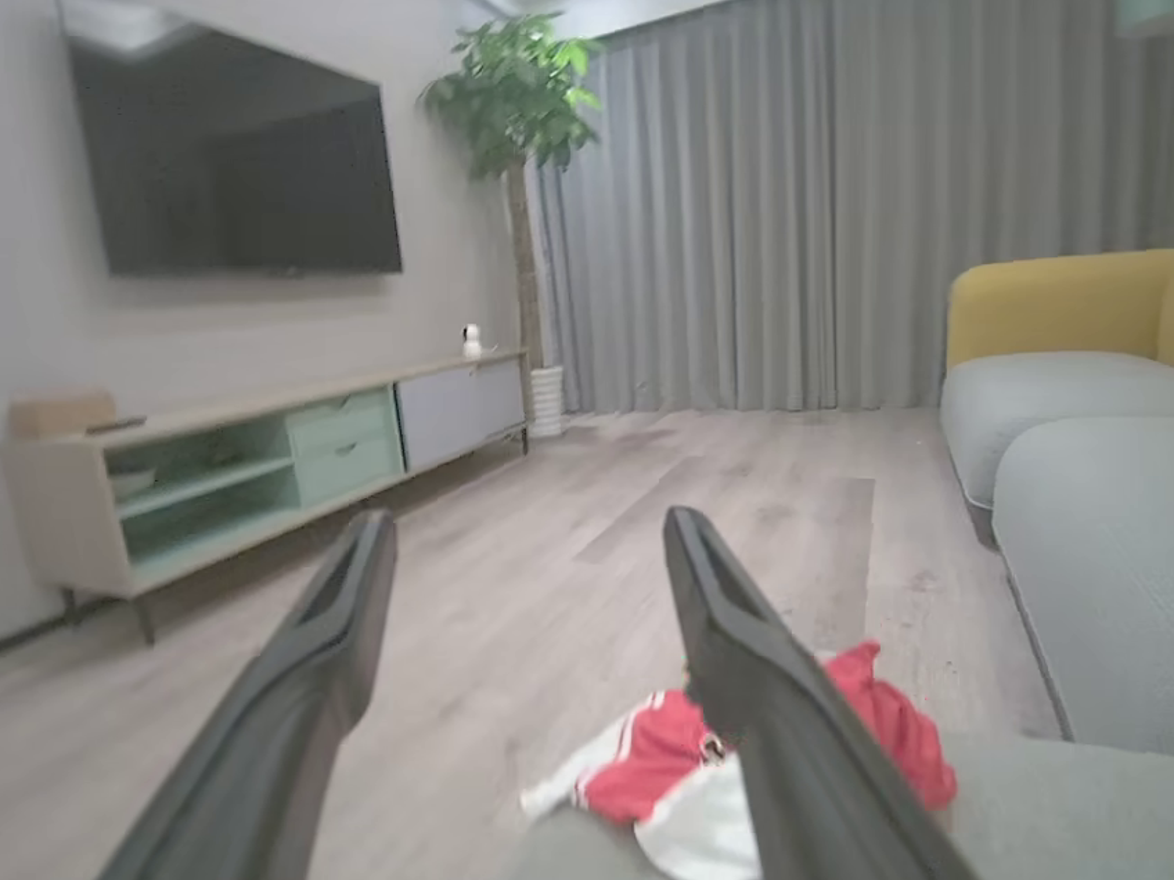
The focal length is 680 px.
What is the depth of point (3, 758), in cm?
120.9
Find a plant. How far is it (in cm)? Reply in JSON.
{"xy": [510, 101], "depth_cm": 308.4}
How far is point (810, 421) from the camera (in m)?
3.31
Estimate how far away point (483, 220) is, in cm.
348.6
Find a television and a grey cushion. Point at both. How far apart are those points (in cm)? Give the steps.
Television: at (233, 132), depth ≈ 201.9 cm
Grey cushion: at (1008, 392), depth ≈ 173.0 cm
Gap in the image plane ≈ 229.4 cm
Depth gap = 201.9 − 173.0 = 28.9 cm
Distance = √(gap in the image plane² + depth gap²) = √(229.4² + 28.9²) = 231.2 cm
